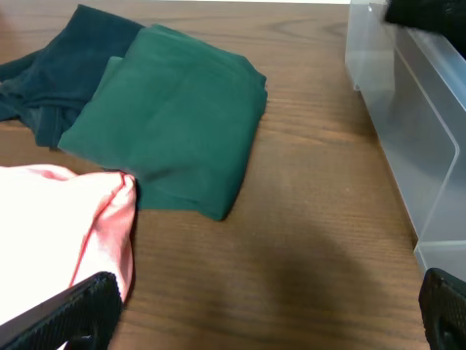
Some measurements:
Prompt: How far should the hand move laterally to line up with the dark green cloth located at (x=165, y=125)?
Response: 7.2 cm left

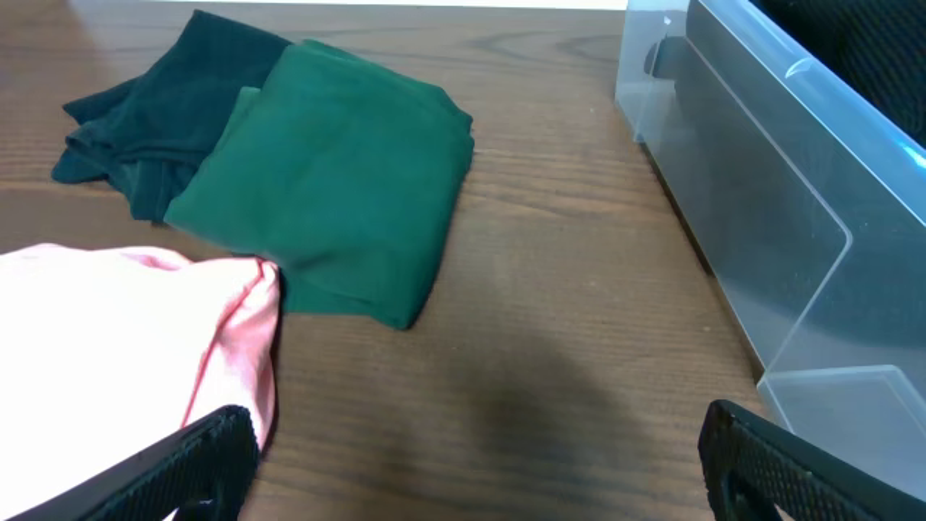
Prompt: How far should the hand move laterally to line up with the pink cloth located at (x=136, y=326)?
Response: 14.2 cm left

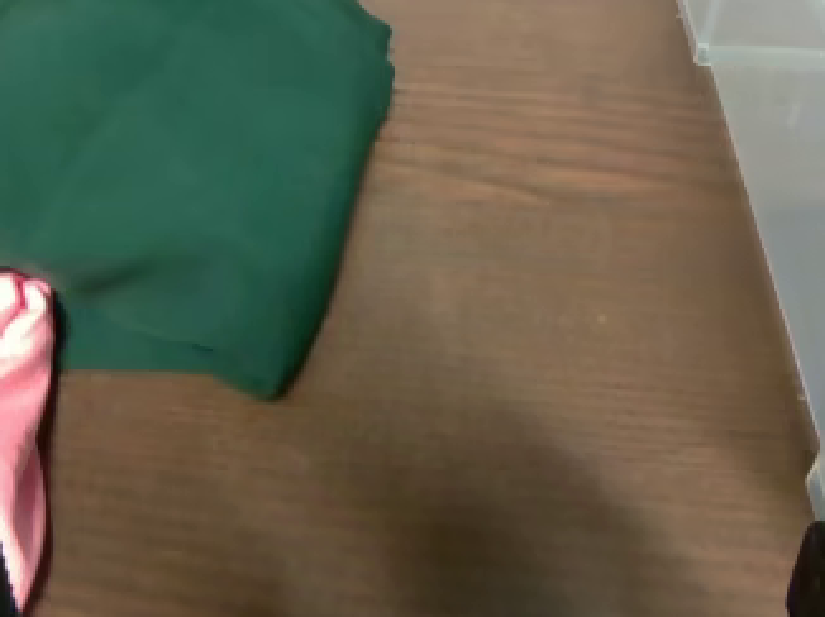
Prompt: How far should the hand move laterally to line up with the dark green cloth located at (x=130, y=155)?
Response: 7.2 cm left

